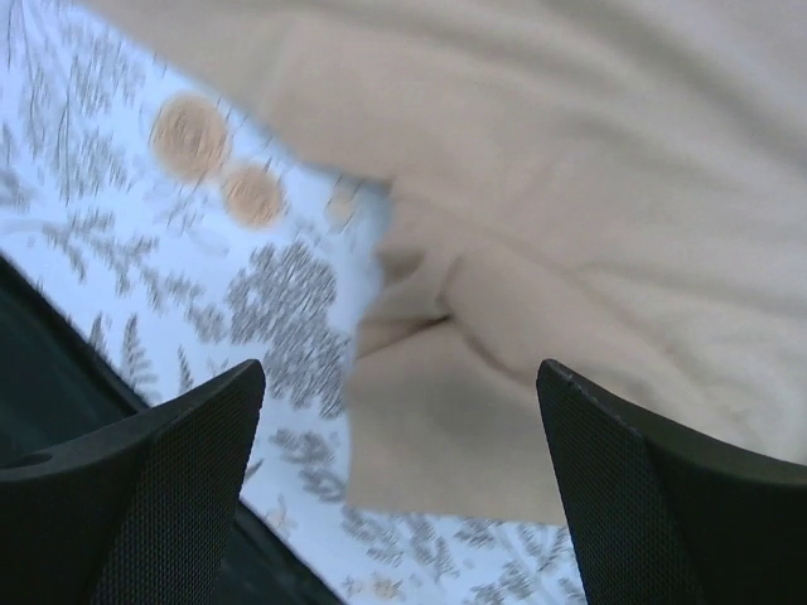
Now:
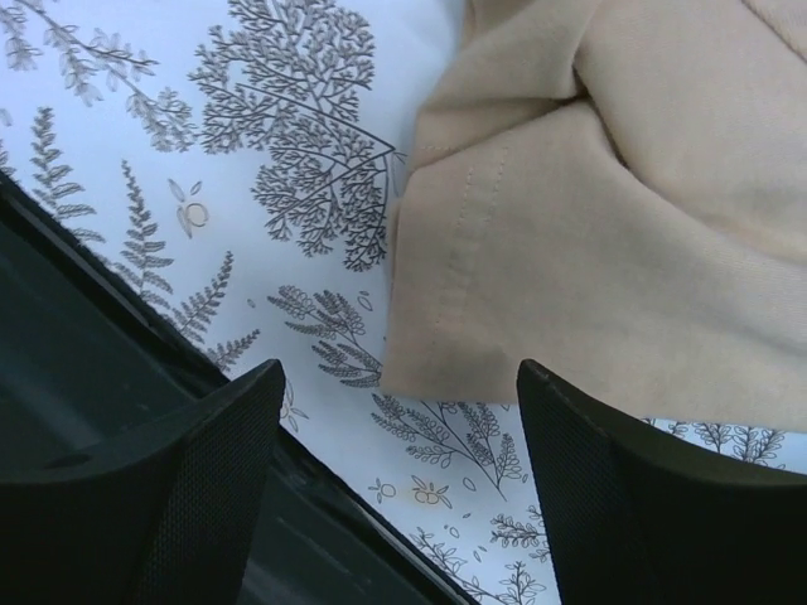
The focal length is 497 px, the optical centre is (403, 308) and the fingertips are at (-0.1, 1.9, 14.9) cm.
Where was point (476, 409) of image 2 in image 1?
[416, 518]
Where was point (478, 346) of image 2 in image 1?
[413, 470]
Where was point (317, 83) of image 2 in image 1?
[301, 303]
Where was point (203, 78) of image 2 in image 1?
[232, 300]
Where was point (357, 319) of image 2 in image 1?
[329, 452]
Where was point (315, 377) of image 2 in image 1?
[301, 495]
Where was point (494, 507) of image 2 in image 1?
[436, 600]
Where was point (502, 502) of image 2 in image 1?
[441, 595]
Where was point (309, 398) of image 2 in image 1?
[297, 512]
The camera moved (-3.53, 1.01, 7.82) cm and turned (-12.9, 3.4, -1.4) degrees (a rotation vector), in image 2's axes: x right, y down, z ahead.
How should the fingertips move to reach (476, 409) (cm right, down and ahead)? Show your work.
Same point in image 1: (416, 518)
Lens distortion: small
With the camera's turn undone = (416, 518) rotated by (12.9, -3.4, 1.4) degrees = (383, 396)
Parallax in x = 383 - 476 = -93 px
Pixels from centre = 383 - 403 = -20 px
Depth = (focal length * move right - pixels from centre * move ahead) / parallax = (497 * (-3.53) - (-20) * 7.82) / (-93) = (-1754.41 - (-156.4)) / (-93) = -1598.01 / (-93) = 17.2 cm
Right of the camera = (x - centre x) * depth / focal length = (476 - 403) * 17.2 / 497 = 2.5 cm
Down from the camera = (y - centre y) * depth / focal length = (409 - 308) * 17.2 / 497 = 3.5 cm
From the fingertips = (right, down, depth) - fingertips = (2.5, 3.5, 17.2) - (-0.1, 1.9, 14.9) = (2.6, 1.6, 2.3) cm
Between the fingers? no
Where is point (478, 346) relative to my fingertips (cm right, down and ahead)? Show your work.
Same point in image 1: (413, 470)
Lens distortion: small
With the camera's turn undone = (413, 470) rotated by (12.9, -3.4, 1.4) degrees = (381, 353)
Parallax in x = 381 - 478 = -97 px
Pixels from centre = 381 - 403 = -22 px
Depth = (focal length * move right - pixels from centre * move ahead) / parallax = (497 * (-3.53) - (-22) * 7.82) / (-97) = (-1754.41 - (-172.04)) / (-97) = -1582.37 / (-97) = 16.3 cm
Right of the camera = (x - centre x) * depth / focal length = (478 - 403) * 16.3 / 497 = 2.5 cm
Down from the camera = (y - centre y) * depth / focal length = (346 - 308) * 16.3 / 497 = 1.2 cm
From the fingertips = (right, down, depth) - fingertips = (2.5, 1.2, 16.3) - (-0.1, 1.9, 14.9) = (2.6, -0.7, 1.4) cm
Between the fingers? maybe
